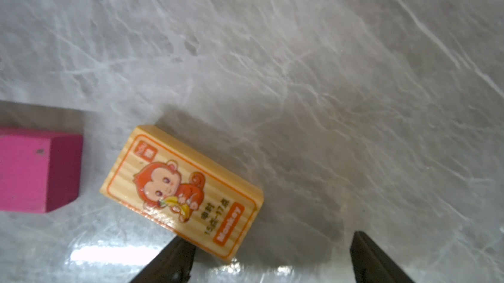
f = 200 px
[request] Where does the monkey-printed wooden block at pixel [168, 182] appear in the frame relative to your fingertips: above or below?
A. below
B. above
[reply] B. above
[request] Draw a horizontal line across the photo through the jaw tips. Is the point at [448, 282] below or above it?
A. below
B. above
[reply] A. below
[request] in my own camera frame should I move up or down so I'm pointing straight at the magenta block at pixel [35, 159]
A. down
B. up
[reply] B. up
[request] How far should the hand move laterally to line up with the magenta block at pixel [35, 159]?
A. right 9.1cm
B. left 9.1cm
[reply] B. left 9.1cm
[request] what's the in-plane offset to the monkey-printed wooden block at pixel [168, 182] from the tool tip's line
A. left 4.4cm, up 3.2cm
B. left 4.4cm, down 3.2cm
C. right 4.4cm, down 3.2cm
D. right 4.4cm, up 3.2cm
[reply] A. left 4.4cm, up 3.2cm
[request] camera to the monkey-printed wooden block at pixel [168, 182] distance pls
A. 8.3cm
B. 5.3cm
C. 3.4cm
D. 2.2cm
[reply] A. 8.3cm
